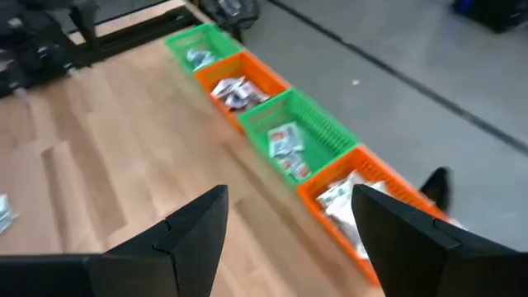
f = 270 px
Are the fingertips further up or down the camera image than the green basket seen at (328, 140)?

The fingertips are further down in the camera image.

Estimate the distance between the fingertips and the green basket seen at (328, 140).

My estimate: 12.6 in.

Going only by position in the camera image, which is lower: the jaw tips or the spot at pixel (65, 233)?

In the camera image, the spot at pixel (65, 233) appears lower than the jaw tips.

